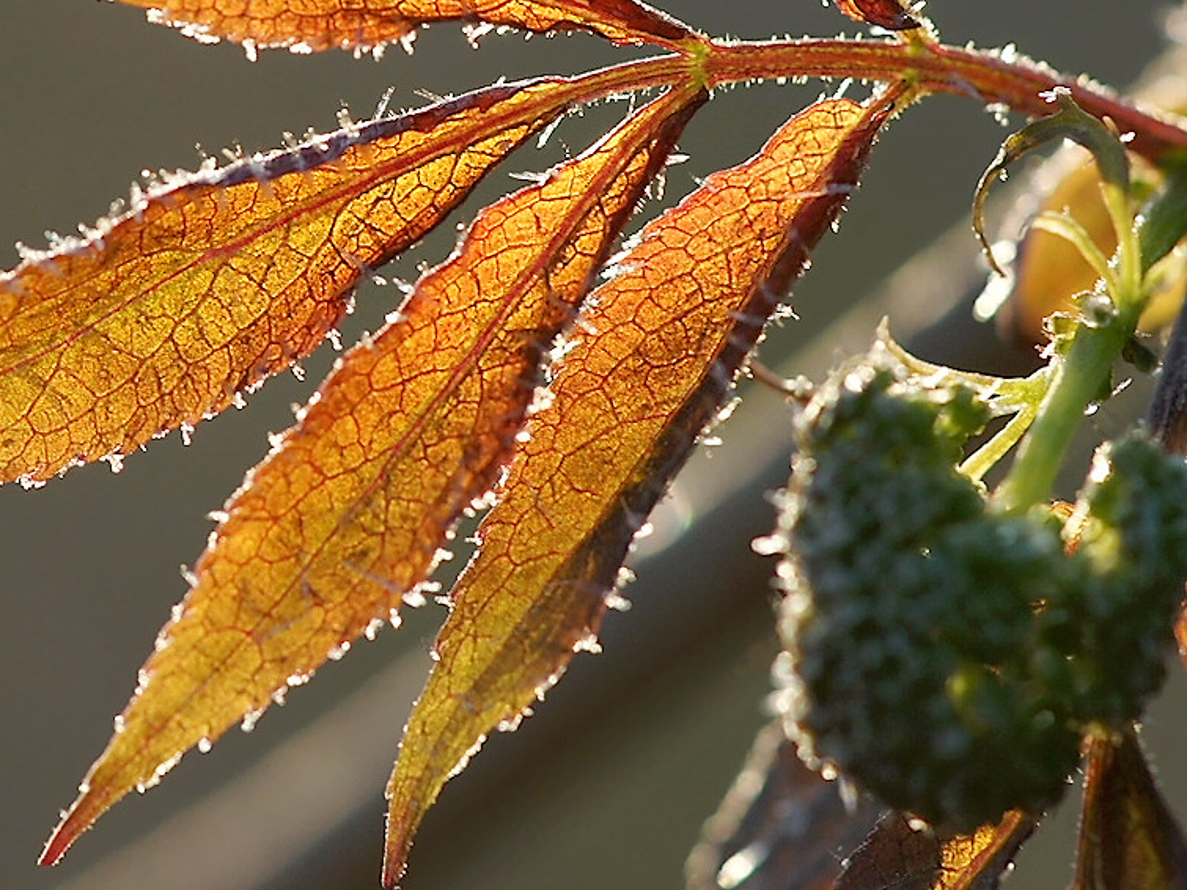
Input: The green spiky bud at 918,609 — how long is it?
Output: around 1.3 cm
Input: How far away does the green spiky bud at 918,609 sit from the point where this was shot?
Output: around 7.2 cm
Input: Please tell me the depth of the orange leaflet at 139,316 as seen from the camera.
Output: around 8.0 cm
